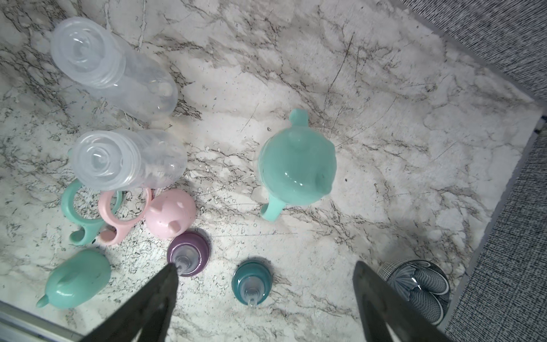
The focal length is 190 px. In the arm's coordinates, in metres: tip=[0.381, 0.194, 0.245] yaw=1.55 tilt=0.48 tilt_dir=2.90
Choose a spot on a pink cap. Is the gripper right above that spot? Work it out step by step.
Pink cap: at (169, 217)
Where the gripper would land: (251, 198)
Gap right in the image ≈ -0.116 m
Gap up in the image ≈ -0.017 m
Image right, in the arm's axes = (cos(yaw), sin(yaw)) = (cos(1.55), sin(1.55)) = (0.021, 1.000)
Image up, in the arm's axes = (-sin(yaw), cos(yaw)) = (-1.000, 0.021)
Move = gap right × image right + gap up × image up = -0.116 × (0.021, 1.000) + (-0.017) × (-1.000, 0.021) = (0.015, -0.116) m
Target = tip + move = (0.381, 0.194) + (0.015, -0.116) = (0.396, 0.078) m
Distance to move = √(0.015² + (-0.116)²) = 0.117 m
Lined up (within 0.02 m)? 0.117 ≥ 0.02, so no
